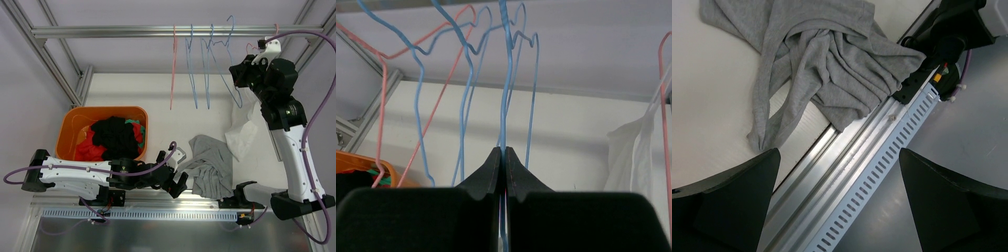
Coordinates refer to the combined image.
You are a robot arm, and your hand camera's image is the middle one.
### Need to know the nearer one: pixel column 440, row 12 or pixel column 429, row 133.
Pixel column 440, row 12

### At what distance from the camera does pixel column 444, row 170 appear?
62.5 cm

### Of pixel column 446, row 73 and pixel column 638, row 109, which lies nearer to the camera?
Pixel column 638, row 109

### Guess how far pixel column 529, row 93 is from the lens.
70.3 cm

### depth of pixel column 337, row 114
70.9 cm

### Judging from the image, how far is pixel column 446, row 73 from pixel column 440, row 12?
27.9 cm

